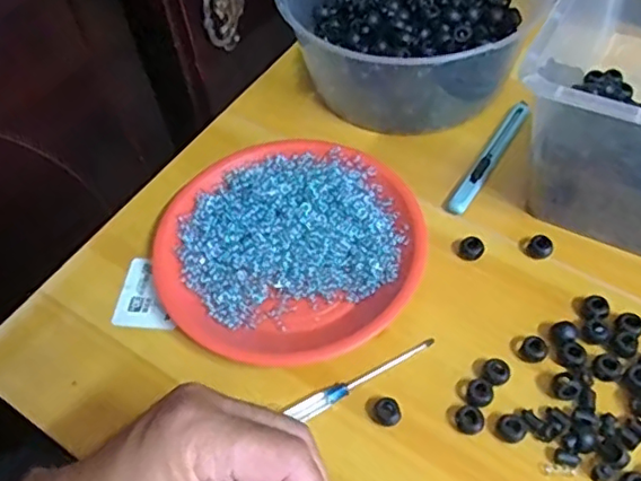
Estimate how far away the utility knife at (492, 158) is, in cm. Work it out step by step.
Opposite edges: (526, 103), (450, 213)
True size across the line of sight ~ 11.1 cm
Size in pixels = sqrt((526 - 450)**2 + (213 - 103)**2) = 134 px
Focal length ~ 650 px
Distance = focal length * true size / size in pixels = 650 * 11.1 / 134 = 53.8 cm
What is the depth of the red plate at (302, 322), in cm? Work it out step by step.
Opposite edges: (150, 253), (427, 253)
True size across the line of sight ~ 21.1 cm
Size in pixels = 427 - 150 = 277 px
Distance = focal length * true size / size in pixels = 650 * 21.1 / 277 = 49.5 cm
